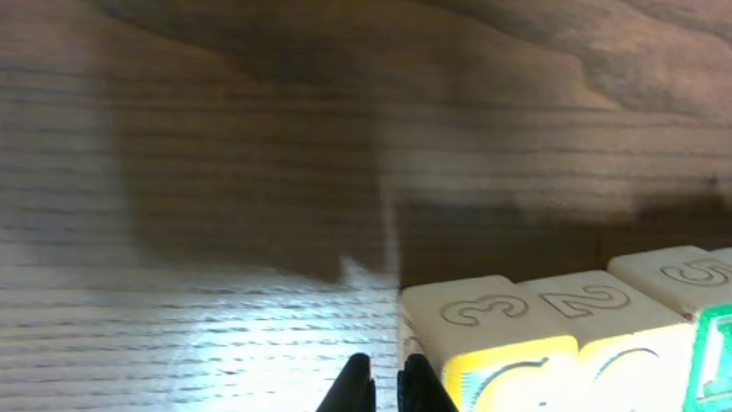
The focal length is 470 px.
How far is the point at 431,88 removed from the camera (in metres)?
0.104

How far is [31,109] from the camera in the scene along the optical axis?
0.090 meters

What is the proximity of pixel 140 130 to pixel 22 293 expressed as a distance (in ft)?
0.137

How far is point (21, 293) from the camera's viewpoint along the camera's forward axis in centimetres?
9.8

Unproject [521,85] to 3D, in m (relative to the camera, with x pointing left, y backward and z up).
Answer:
(-0.036, -0.109, 0.028)

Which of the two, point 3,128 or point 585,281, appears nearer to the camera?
point 3,128

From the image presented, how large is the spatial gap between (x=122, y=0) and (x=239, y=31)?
0.068 feet

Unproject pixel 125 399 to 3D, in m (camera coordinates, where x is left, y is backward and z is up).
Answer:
(0.055, -0.108, -0.044)

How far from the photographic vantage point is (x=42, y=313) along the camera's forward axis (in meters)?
0.100

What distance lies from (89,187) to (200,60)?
33mm

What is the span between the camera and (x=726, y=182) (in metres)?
0.129

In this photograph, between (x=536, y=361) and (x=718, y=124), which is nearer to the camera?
(x=536, y=361)

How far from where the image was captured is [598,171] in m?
0.119

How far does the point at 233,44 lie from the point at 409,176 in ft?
0.152

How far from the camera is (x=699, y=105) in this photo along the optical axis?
12.0 cm

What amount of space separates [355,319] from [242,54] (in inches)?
2.56

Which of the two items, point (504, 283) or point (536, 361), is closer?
point (536, 361)

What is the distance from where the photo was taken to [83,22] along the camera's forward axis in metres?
0.088

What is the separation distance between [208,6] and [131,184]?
0.125 feet

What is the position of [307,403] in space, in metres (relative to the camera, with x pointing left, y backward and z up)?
(0.015, -0.119, -0.050)

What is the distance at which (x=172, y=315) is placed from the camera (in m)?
0.105
